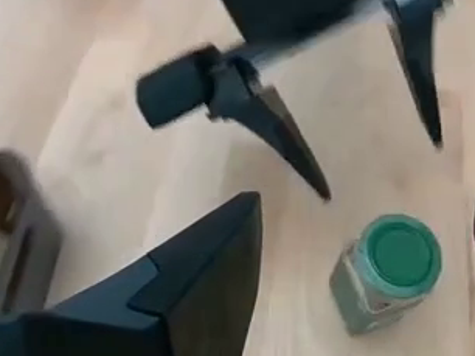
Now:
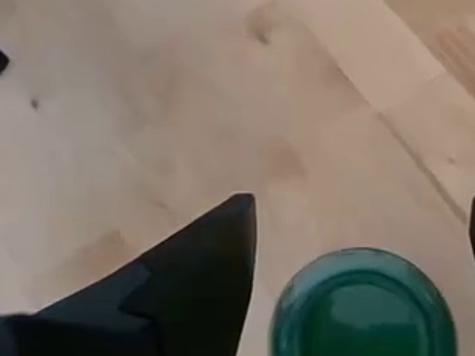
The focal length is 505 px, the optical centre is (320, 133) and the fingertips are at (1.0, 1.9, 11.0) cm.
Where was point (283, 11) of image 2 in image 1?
[454, 101]
